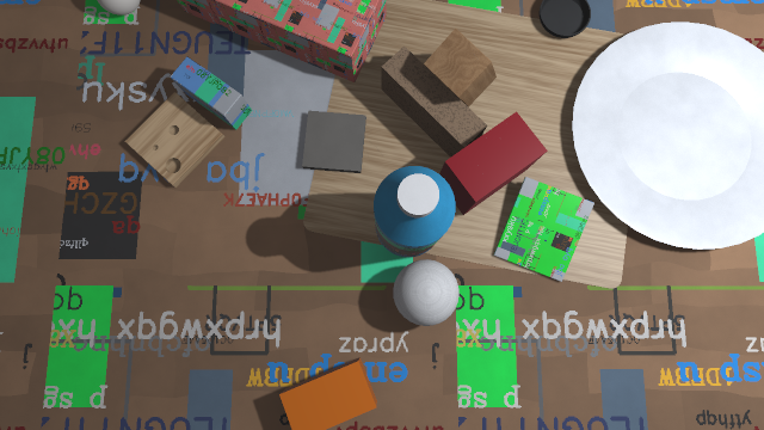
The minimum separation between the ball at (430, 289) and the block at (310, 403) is 2 in.
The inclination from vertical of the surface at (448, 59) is 68 degrees.
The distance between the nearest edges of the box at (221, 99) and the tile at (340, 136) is 2 in.
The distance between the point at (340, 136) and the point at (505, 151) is 6 in.
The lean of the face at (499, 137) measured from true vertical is 90 degrees.
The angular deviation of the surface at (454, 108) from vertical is 90 degrees.
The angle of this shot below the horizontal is 80 degrees.
